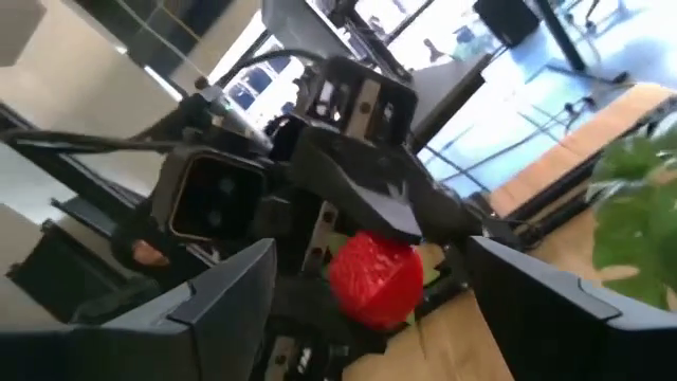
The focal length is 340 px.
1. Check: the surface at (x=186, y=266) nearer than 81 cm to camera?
Yes
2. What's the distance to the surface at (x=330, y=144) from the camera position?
Around 16.4 cm
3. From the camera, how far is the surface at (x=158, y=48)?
Around 303.0 cm
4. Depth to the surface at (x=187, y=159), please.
Around 16.3 cm
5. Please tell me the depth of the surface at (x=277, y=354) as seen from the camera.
Around 18.1 cm
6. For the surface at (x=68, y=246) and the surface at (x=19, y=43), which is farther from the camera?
The surface at (x=19, y=43)
